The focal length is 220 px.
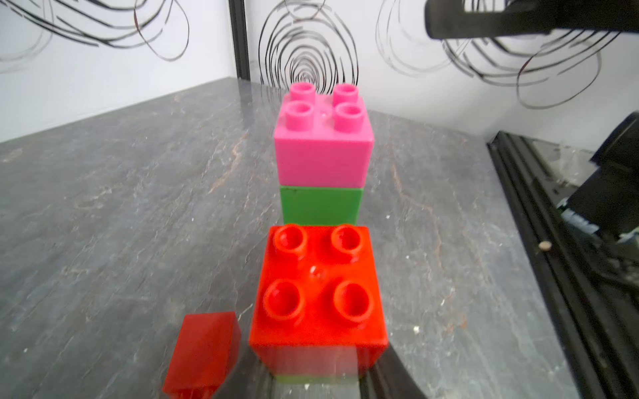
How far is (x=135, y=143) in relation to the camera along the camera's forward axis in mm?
356

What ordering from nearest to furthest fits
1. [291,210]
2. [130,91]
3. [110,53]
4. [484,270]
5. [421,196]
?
[291,210] → [484,270] → [421,196] → [110,53] → [130,91]

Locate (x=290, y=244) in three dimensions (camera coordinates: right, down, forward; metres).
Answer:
(-0.008, 0.013, 0.070)

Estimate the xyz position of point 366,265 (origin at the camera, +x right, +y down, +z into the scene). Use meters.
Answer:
(0.014, 0.017, 0.065)

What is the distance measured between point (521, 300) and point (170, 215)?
369 mm

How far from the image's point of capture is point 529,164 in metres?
0.418

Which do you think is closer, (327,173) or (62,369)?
(327,173)

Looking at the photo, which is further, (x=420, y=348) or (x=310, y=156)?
(x=420, y=348)

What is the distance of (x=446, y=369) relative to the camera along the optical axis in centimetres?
16.5

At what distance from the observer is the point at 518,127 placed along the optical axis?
51.7 cm

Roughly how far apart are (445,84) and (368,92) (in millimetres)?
183

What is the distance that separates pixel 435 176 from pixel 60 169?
53.3cm

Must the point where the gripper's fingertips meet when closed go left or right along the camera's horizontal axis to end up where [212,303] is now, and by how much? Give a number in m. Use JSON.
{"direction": "left", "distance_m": 0.088}

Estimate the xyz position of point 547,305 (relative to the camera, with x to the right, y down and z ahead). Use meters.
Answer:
(0.219, 0.093, 0.212)

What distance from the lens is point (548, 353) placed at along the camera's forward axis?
180 millimetres

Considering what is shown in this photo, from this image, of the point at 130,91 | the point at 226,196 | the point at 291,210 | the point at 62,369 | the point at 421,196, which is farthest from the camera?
the point at 130,91

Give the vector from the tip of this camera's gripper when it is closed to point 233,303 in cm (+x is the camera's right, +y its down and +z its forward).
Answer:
(-7.1, 3.0, 9.1)

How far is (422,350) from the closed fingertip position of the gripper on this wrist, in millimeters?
126

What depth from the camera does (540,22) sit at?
11.7 centimetres

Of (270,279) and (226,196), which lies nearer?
(270,279)

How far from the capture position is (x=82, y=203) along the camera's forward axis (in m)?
0.253

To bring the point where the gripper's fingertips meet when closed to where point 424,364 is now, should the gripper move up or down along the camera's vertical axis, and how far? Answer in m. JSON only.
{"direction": "down", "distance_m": 0.064}

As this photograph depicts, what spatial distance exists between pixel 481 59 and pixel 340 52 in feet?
1.054

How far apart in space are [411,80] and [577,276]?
18.88 inches

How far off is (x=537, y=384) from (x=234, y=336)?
220 millimetres

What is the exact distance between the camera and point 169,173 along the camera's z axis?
30.7cm

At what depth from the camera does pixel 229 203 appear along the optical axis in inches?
10.79
